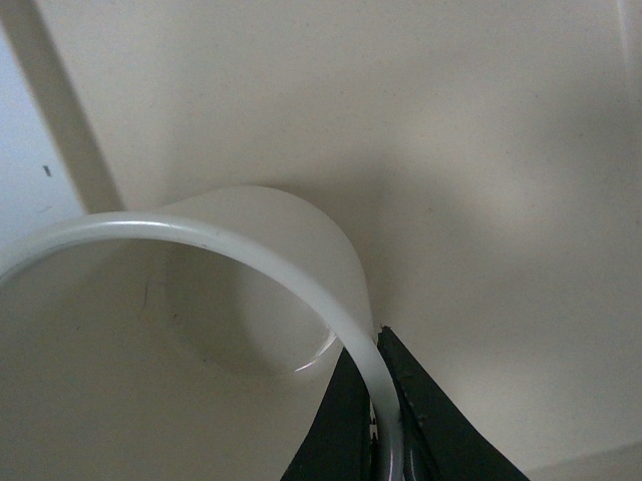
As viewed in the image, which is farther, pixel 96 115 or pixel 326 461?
pixel 96 115

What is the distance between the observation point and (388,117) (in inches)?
5.83

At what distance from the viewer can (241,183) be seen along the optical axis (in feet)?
0.505

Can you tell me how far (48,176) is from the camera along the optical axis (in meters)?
0.151

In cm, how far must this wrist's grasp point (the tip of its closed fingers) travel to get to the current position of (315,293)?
3.7

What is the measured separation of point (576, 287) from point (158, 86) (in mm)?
183

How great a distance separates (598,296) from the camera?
0.165 metres

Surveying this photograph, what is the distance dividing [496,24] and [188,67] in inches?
4.43

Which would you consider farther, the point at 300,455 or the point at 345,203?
the point at 345,203

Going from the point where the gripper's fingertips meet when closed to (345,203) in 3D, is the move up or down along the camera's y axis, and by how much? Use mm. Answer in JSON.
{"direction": "up", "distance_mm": 38}

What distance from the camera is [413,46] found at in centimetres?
14.3

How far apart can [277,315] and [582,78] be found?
0.145 m

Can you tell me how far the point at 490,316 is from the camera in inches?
6.58

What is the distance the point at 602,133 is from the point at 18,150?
0.729 feet

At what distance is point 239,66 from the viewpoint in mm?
145

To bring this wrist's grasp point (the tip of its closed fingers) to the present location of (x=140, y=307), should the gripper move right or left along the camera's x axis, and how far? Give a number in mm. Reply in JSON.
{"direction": "left", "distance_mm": 72}

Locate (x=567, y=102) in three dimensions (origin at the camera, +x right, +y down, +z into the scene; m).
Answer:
(0.093, -0.054, 0.149)

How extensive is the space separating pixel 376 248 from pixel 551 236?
7.2 cm

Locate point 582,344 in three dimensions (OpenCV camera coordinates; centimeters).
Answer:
(11.2, 4.3, 17.0)

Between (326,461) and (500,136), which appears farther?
(500,136)

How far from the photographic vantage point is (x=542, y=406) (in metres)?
0.177

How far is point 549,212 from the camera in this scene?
15.8cm

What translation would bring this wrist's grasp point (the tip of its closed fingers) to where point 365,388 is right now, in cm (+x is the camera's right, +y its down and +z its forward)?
(0.0, 0.5, -2.5)

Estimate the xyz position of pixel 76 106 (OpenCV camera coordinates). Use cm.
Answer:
(-9.2, -5.2, 14.8)
